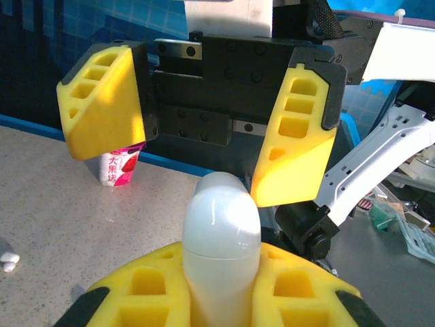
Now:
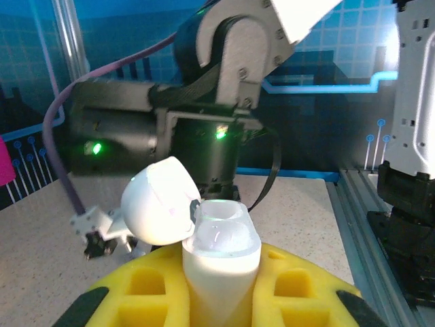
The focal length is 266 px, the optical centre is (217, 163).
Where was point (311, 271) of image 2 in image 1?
on the gripper
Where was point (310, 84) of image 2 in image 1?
hidden
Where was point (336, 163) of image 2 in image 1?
[244, 168]
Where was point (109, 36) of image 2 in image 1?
out of view
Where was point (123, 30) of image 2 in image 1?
out of view
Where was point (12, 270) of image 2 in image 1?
out of view
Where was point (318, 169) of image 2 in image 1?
[226, 172]
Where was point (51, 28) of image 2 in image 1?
out of view
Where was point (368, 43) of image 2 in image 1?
hidden
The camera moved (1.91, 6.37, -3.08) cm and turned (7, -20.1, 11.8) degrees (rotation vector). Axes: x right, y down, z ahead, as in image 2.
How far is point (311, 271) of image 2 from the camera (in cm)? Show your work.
In image 1: it moves with the camera, so can't triangulate
Estimated depth: about 6.8 cm
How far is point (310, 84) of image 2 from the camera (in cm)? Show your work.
In image 1: hidden, so can't triangulate
Estimated depth: about 63.9 cm
